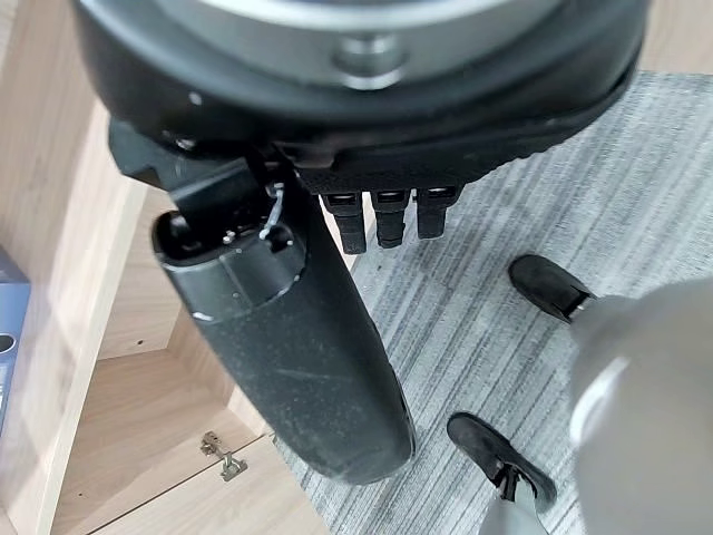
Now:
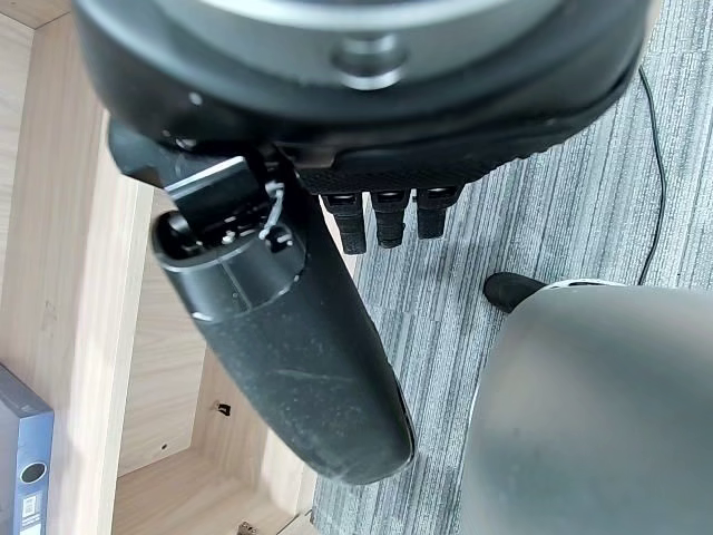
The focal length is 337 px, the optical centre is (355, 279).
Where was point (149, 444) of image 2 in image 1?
[125, 337]
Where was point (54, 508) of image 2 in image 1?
[19, 384]
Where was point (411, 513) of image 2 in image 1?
hidden
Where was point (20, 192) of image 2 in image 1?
[25, 18]
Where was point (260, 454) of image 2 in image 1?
hidden
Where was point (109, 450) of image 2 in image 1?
[90, 341]
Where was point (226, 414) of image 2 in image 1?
hidden
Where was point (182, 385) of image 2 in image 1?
[168, 286]
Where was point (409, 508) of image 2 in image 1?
hidden
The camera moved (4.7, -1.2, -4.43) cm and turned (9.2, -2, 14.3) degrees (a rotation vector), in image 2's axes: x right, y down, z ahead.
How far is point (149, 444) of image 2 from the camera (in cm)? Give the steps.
In image 1: (125, 337)
Lens distortion: small
With the camera's turn undone = (125, 337) rotated by (-9.2, 2, -14.3) degrees = (158, 449)
Shift in x = 158 - 149 = 9 px, too small to triangulate
Depth by eye ≈ 73.3 cm
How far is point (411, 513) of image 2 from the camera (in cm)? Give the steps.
In image 1: hidden, so can't triangulate
Depth by eye ≈ 64.4 cm
